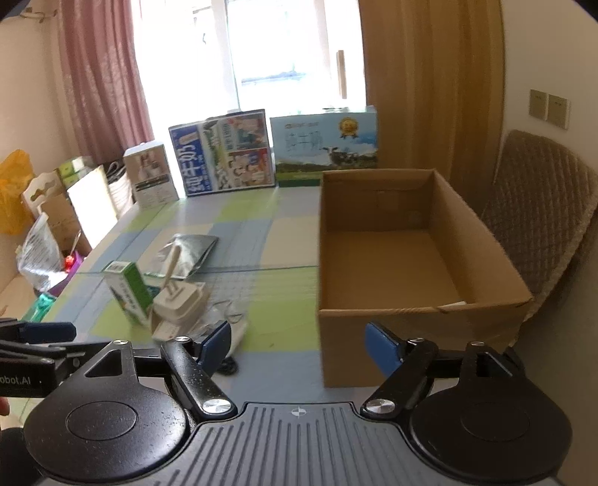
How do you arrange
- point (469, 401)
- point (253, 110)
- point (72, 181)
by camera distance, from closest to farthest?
point (469, 401)
point (253, 110)
point (72, 181)

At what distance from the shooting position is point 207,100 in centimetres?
152.1

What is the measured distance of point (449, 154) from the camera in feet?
2.48

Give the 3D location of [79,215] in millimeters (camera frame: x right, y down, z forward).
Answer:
(-1010, -201, 1010)

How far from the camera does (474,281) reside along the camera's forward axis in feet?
1.03

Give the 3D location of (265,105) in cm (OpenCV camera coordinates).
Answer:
(-19.7, -97.6, 159.7)

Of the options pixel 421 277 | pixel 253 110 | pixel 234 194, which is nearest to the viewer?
pixel 421 277

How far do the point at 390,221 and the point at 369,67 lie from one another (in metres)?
0.46

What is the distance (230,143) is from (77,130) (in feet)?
5.49

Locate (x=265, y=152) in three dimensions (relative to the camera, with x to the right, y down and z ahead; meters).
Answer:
(-0.078, -0.270, 0.679)

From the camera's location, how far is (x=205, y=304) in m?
0.41

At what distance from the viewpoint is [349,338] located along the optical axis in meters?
0.23

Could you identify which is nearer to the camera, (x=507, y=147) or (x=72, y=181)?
(x=507, y=147)

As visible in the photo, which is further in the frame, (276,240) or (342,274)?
(276,240)

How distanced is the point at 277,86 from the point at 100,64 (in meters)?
1.19

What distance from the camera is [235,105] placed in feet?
5.08

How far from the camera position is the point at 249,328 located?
1.226 ft

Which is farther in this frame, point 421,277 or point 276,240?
point 276,240

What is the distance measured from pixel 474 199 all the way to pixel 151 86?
1.79 m

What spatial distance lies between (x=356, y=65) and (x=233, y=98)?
1.10 metres

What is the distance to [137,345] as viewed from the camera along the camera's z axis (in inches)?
14.04

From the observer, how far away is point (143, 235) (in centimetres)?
62.3

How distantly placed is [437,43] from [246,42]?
127.9 centimetres
